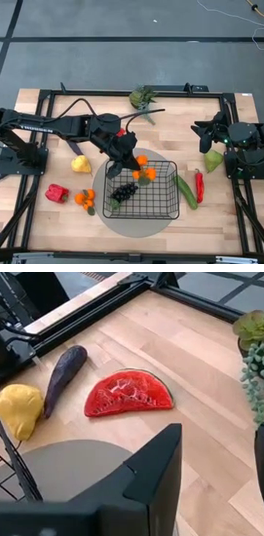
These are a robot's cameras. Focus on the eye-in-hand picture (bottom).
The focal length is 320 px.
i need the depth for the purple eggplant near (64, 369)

63.1 centimetres

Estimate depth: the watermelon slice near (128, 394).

50.4 centimetres

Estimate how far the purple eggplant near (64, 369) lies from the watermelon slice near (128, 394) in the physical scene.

18.4 centimetres

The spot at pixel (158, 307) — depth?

71.4 centimetres

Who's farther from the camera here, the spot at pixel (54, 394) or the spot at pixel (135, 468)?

The spot at pixel (54, 394)

